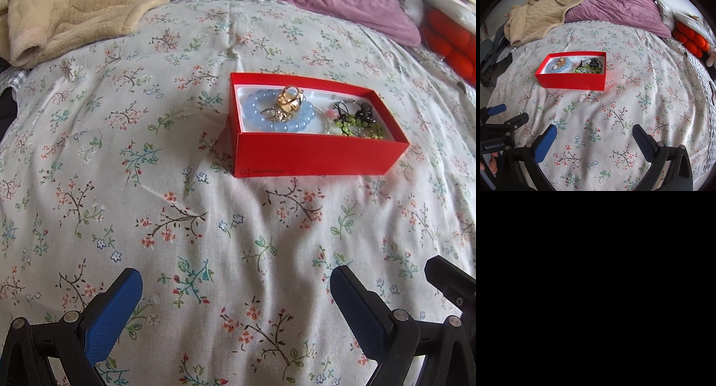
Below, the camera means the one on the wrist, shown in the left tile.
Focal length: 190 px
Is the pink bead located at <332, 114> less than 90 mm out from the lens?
No.
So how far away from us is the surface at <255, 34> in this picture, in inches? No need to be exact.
13 in or so.
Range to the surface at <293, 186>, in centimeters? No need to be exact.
Maybe 20 cm.
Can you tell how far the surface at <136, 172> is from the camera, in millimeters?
Approximately 199 mm.
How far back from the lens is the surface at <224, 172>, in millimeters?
205 mm, roughly.
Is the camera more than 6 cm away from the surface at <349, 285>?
Yes.
